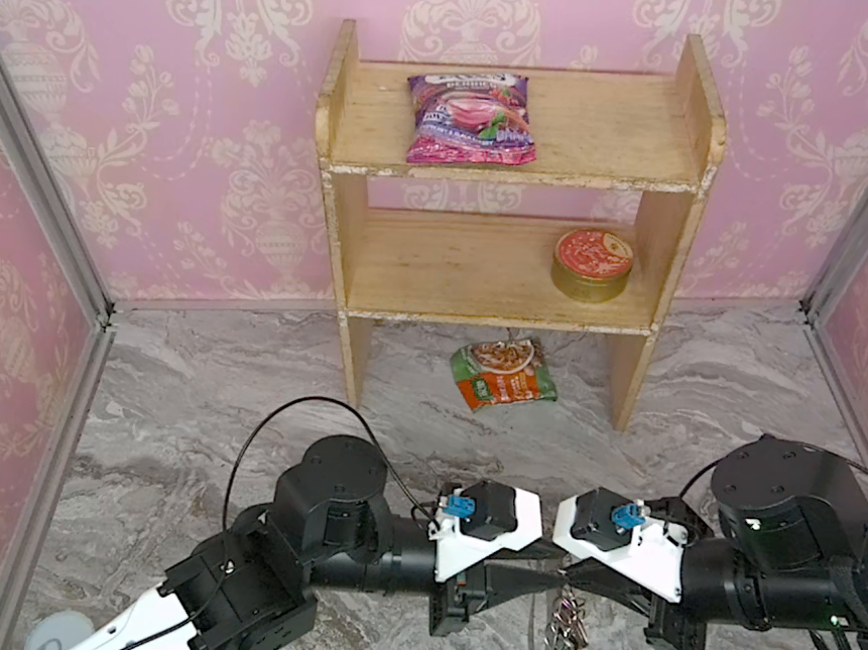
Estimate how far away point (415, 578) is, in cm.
53.6
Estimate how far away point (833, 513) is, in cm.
39.5
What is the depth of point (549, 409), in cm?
109.5
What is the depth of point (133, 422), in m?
1.091
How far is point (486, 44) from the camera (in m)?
0.938
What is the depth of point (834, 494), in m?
0.395
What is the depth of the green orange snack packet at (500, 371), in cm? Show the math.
Edges: (454, 375), (546, 367)
Real size ≈ 13.7 cm
Size in the image = sqrt((546 - 454)^2 + (375 - 367)^2) = 92 px
Focal length ≈ 750 px
Depth = focal length * real size / size in the image = 750 * 13.7 / 92 = 111.7 cm
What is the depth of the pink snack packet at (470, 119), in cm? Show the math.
Edges: (406, 119), (534, 119)
Real size ≈ 13.7 cm
Size in the image = 534 - 406 = 128 px
Depth = focal length * real size / size in the image = 750 * 13.7 / 128 = 80.3 cm
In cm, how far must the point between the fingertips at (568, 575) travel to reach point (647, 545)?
12.8
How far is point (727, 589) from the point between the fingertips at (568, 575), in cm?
14.1
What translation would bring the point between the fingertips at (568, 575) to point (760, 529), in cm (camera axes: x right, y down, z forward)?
7.4, -7.1, -17.0
